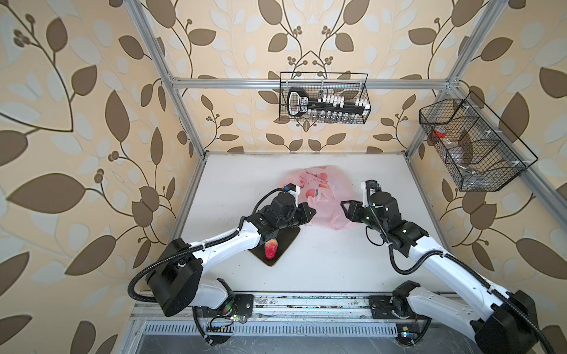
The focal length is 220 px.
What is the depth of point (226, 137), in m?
1.19
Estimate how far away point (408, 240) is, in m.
0.55
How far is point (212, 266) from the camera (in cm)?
48.3
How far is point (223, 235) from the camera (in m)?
0.52
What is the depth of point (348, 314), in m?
0.74
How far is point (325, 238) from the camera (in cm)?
90.0
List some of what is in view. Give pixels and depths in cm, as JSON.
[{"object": "red capped item in basket", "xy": [441, 131], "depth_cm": 89.2}, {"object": "black tool set in basket", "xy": [299, 103], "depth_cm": 86.0}]
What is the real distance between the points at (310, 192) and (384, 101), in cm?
55.2
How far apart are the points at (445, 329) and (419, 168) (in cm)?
76.4
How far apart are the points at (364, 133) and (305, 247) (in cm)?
67.7
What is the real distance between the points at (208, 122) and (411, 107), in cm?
100.1
